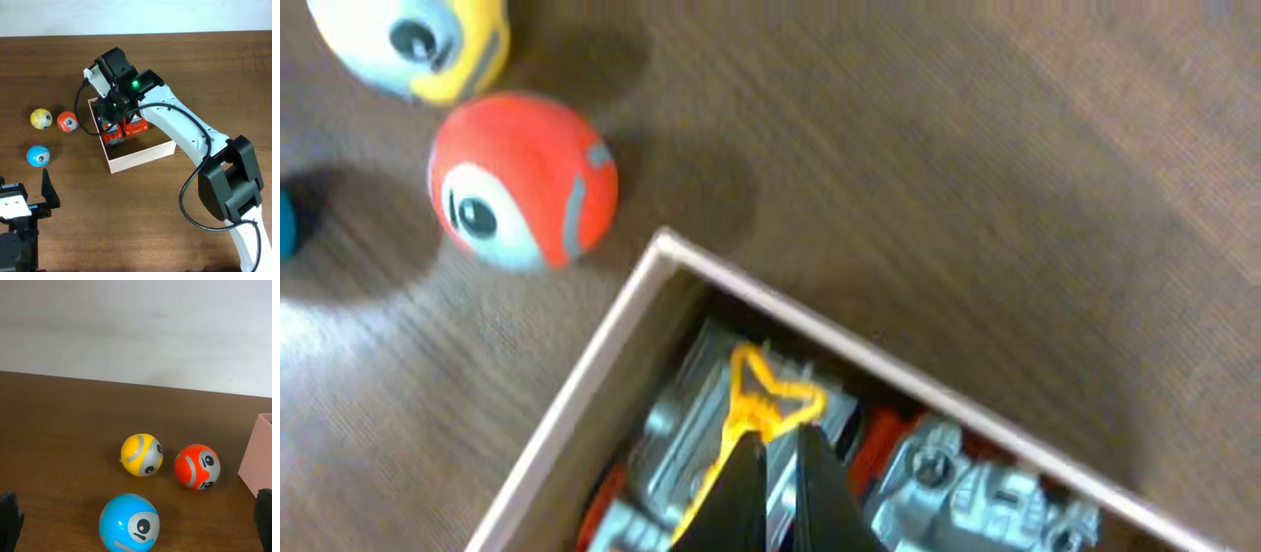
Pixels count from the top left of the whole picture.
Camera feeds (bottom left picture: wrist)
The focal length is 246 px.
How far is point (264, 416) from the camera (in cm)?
32.2
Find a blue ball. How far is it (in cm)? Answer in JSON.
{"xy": [129, 521], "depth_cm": 21.8}
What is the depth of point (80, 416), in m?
0.485
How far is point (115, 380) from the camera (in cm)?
64.9
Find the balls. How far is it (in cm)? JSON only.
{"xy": [139, 540], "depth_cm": 21.6}
